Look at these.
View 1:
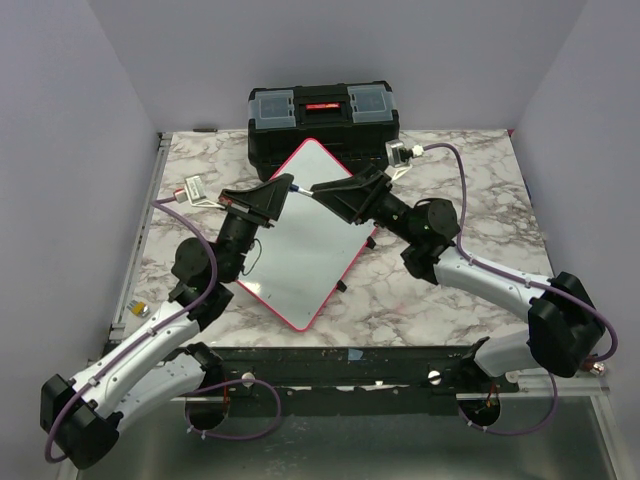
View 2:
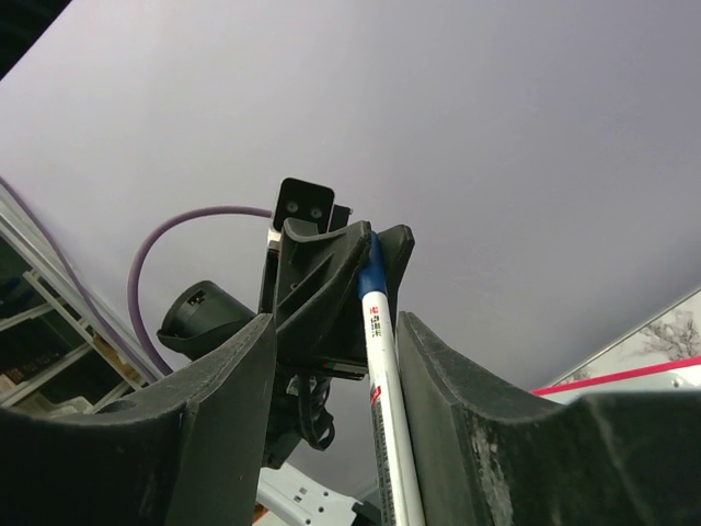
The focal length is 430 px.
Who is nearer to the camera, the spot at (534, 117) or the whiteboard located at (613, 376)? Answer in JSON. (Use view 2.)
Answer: {"answer": "whiteboard located at (613, 376)"}
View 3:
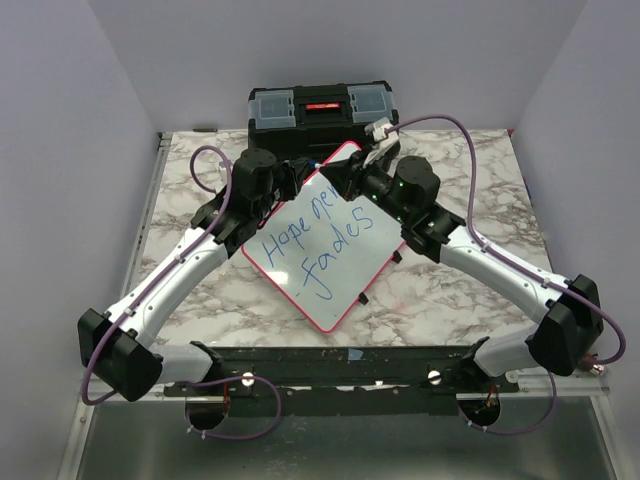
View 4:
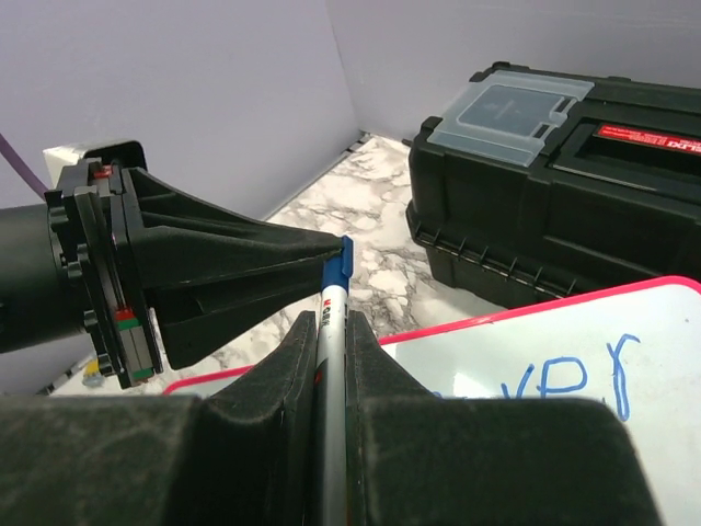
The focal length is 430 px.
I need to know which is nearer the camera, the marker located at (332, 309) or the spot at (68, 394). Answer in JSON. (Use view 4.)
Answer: {"answer": "marker located at (332, 309)"}
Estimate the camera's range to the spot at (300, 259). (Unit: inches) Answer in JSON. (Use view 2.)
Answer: {"answer_in": 9.9}
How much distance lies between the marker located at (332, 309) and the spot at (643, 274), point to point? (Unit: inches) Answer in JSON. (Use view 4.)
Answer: {"answer_in": 11.7}
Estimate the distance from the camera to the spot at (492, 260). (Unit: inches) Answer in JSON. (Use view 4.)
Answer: {"answer_in": 16.7}
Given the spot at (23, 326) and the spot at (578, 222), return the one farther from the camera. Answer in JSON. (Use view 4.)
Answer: {"answer": "spot at (578, 222)"}
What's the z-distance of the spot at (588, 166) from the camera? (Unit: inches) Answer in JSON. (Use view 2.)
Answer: {"answer_in": 24.5}
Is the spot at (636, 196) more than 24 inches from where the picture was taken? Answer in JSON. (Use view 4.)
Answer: {"answer": false}
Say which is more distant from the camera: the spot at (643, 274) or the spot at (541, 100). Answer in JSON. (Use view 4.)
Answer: {"answer": "spot at (541, 100)"}
